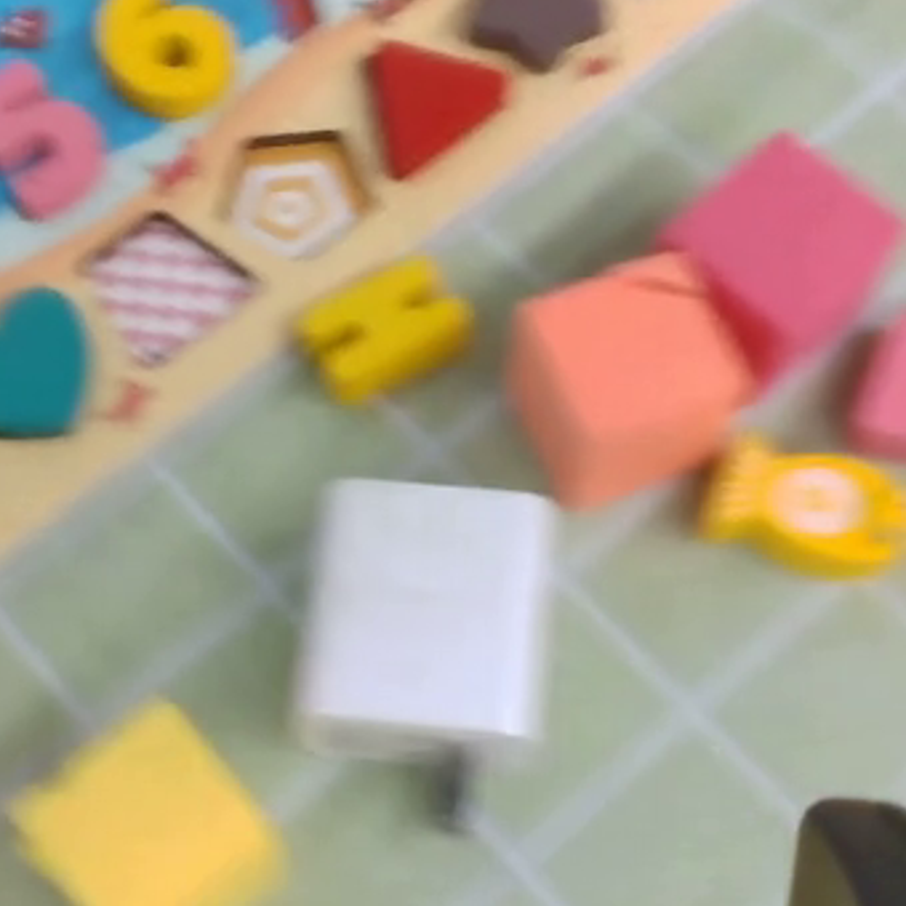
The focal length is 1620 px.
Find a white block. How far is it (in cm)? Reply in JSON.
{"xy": [422, 608], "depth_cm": 32.0}
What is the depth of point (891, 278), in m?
0.380
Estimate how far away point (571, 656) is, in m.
0.345
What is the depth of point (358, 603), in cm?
32.2
